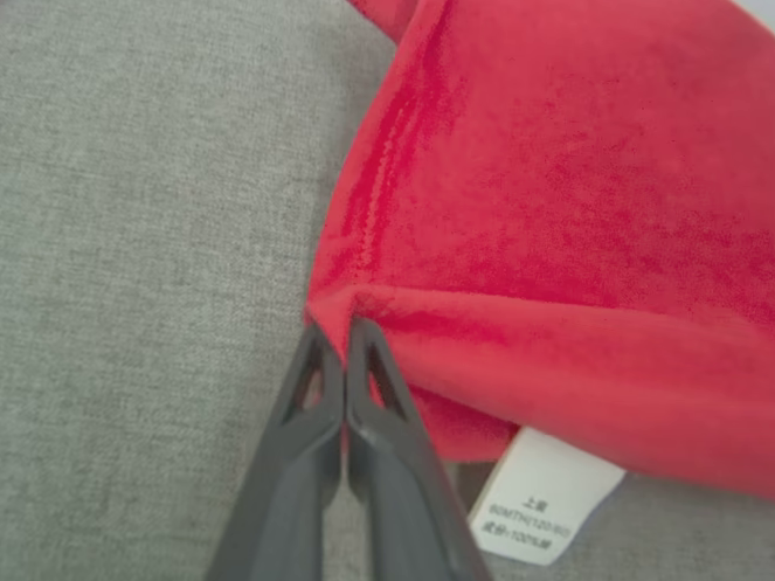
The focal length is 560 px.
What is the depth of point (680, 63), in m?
0.154
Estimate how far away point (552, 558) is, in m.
0.130
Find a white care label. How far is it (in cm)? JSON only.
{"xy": [544, 510], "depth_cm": 12.8}
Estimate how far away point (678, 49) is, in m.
0.153
